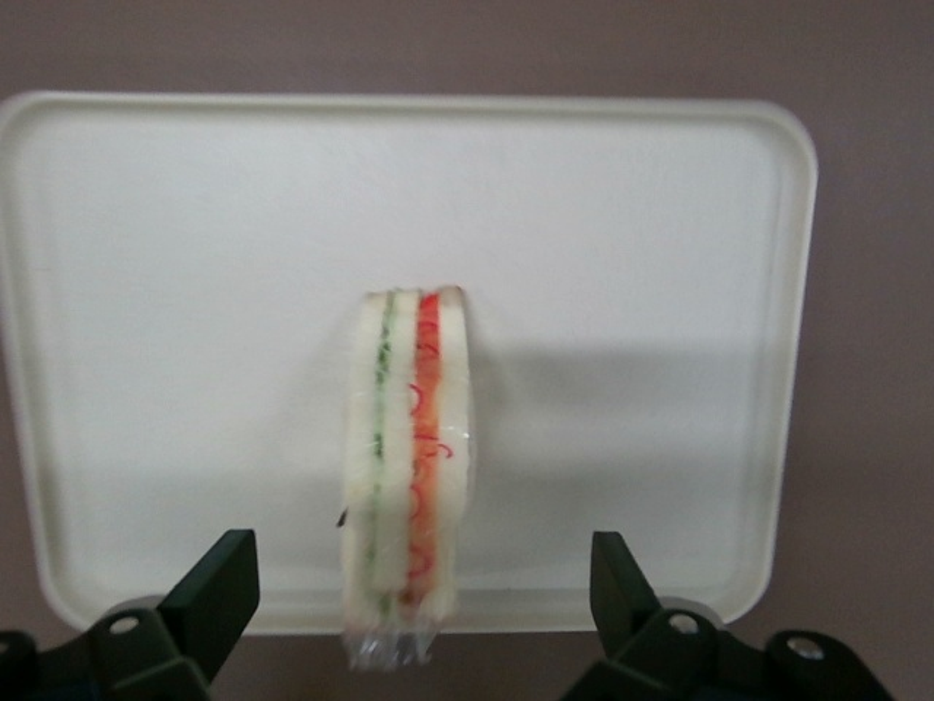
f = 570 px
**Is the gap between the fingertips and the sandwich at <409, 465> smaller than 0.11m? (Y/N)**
Y

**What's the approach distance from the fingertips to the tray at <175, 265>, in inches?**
4.8in

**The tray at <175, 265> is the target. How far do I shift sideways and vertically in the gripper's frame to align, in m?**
Left: 0.128m; up: 0.078m

